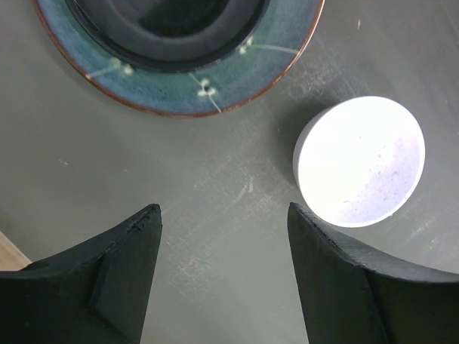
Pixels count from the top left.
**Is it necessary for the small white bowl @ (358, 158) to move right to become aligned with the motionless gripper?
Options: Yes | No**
No

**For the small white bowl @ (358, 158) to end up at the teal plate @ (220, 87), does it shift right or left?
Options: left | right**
left

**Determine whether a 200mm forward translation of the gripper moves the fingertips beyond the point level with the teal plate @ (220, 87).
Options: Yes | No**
Yes

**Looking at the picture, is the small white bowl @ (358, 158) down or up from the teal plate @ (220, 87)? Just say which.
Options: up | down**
down

